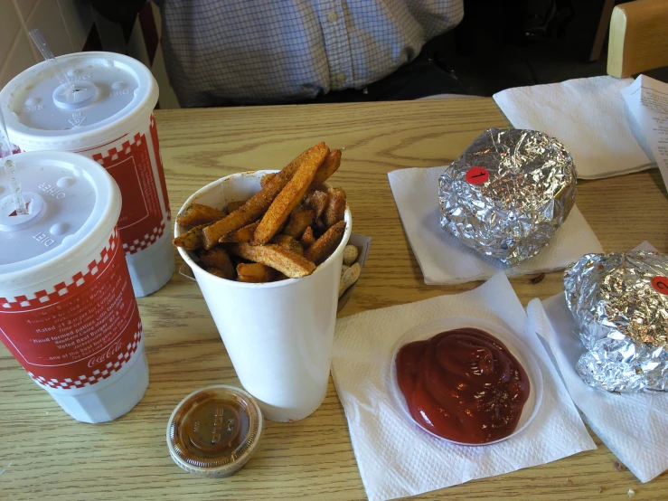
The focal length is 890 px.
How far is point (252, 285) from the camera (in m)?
0.492
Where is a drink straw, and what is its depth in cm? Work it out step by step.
Location: (52, 62)
Edges: (32, 30), (73, 98)
Apparent size = √((73 - 32)² + (98 - 30)²) = 79 px
True size ≈ 5.3 cm
Depth = focal length × true size / apparent size = 890 × 5.3 / 79 = 59.7 cm
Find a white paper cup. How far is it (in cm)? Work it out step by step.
Location: (274, 319)
Edges: (227, 176), (305, 417)
Apparent size = √((305 - 227)² + (417 - 176)²) = 253 px
True size ≈ 15.3 cm
Depth = focal length × true size / apparent size = 890 × 15.3 / 253 = 53.8 cm
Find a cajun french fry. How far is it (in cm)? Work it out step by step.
Location: (255, 203)
Edges: (204, 246), (324, 143)
Apparent size = √((324 - 204)² + (246 - 143)²) = 158 px
True size ≈ 9.7 cm
Depth = focal length × true size / apparent size = 890 × 9.7 / 158 = 54.6 cm
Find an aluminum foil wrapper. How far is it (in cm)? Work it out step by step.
Location: (509, 193)
Edges: (453, 233), (567, 152)
Apparent size = √((567 - 453)² + (233 - 152)²) = 140 px
True size ≈ 10.7 cm
Depth = focal length × true size / apparent size = 890 × 10.7 / 140 = 68.0 cm
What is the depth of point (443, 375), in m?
0.597
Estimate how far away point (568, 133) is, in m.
0.818
